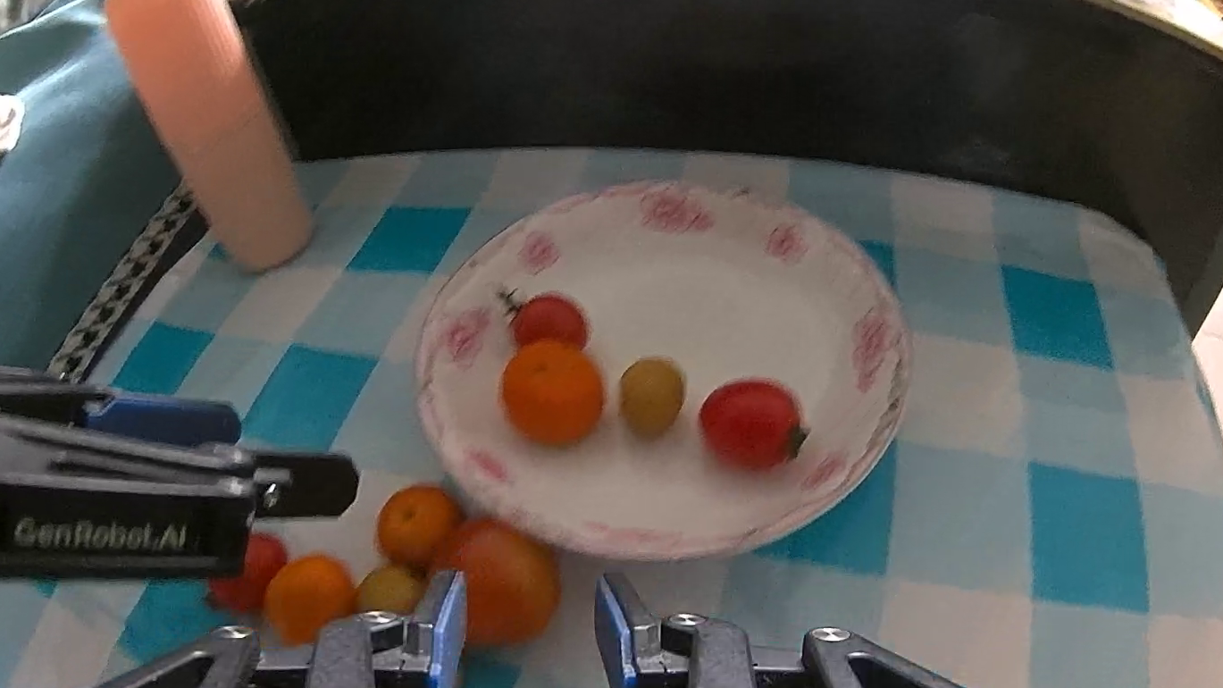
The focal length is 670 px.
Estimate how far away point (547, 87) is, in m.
0.33
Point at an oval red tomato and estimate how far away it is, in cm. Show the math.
Location: (749, 423)
Opposite edges: (739, 381), (764, 469)
Size in pixels = √((764 − 739)² + (469 − 381)²) = 91 px
Physical size ≈ 3.0 cm
Depth = focal length × physical size ÷ size in pixels = 670 × 3.0 ÷ 91 = 22.1 cm
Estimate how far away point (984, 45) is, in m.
0.21
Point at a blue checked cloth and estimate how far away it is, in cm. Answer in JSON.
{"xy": [1037, 544], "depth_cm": 18.3}
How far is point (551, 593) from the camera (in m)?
0.19
